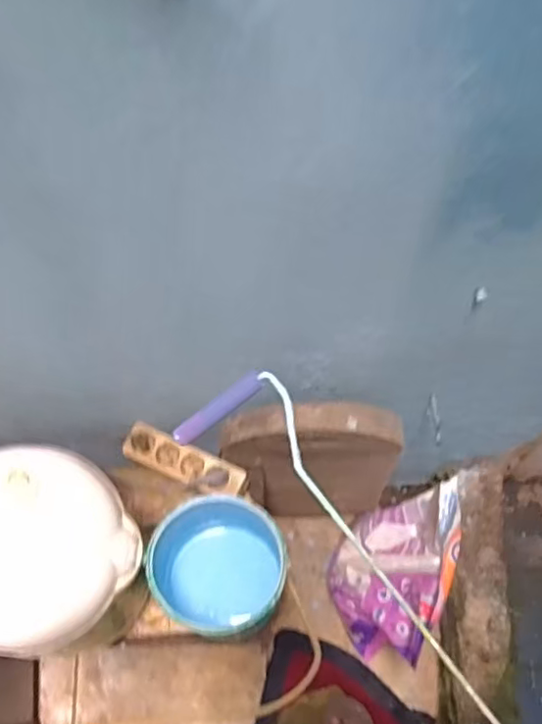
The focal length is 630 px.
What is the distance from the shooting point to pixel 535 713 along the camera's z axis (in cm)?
111.1

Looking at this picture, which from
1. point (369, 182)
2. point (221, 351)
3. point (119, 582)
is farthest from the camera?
point (221, 351)

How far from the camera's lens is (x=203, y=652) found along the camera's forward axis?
122.1 centimetres

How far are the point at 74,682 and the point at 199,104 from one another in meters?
1.13

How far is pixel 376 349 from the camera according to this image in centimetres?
84.0

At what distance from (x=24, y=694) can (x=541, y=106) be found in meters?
1.20

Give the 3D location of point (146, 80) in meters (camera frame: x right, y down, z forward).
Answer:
(-0.082, -0.174, 0.517)

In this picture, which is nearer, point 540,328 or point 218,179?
point 218,179

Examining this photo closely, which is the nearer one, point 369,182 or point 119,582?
point 369,182

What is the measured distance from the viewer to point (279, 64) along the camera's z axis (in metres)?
0.50

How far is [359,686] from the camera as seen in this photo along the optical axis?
1.18 meters

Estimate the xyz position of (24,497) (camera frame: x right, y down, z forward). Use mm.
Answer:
(-305, 179, 785)

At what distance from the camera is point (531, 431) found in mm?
1079

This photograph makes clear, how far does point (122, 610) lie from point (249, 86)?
2.244ft

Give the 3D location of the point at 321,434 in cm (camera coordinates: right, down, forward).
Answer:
(7.5, 11.3, 89.5)

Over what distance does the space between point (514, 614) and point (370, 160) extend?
1.00 m

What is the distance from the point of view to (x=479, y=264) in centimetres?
69.0

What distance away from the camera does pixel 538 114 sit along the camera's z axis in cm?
53.5

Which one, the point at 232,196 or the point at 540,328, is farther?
the point at 540,328

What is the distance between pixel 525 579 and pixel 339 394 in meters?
0.68

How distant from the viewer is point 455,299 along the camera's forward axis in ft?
2.43

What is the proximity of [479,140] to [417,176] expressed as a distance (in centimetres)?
5.5

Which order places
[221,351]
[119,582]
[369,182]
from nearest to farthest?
[369,182], [119,582], [221,351]
